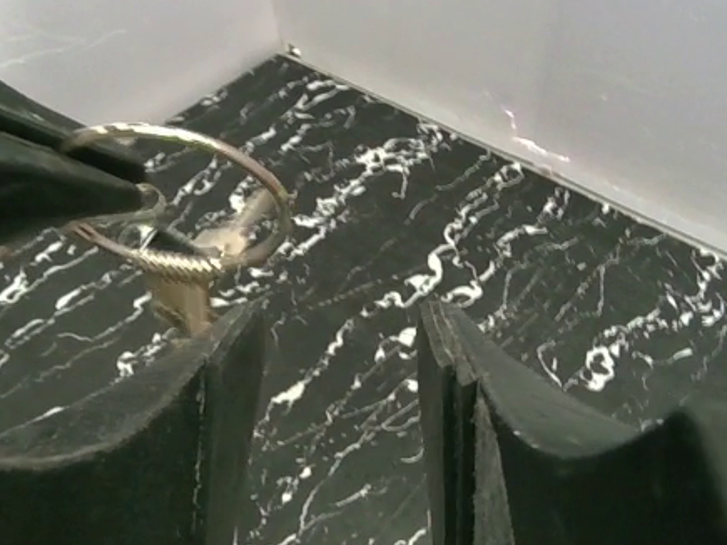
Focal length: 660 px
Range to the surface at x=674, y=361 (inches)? ~21.1 inches
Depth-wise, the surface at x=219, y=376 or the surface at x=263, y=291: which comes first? The surface at x=219, y=376
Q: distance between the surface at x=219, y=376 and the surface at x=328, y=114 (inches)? ~27.8 inches
